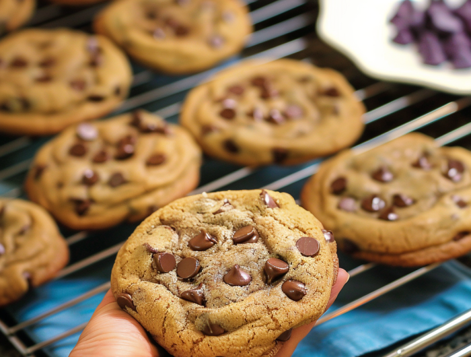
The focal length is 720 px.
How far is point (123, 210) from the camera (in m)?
0.397
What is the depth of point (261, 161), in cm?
42.8
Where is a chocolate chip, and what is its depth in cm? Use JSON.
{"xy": [202, 241], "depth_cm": 26.9}
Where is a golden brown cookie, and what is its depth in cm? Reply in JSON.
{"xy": [273, 113], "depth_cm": 43.5}
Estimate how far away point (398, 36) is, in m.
0.407
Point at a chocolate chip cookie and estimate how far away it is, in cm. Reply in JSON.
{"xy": [226, 273], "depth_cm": 26.5}
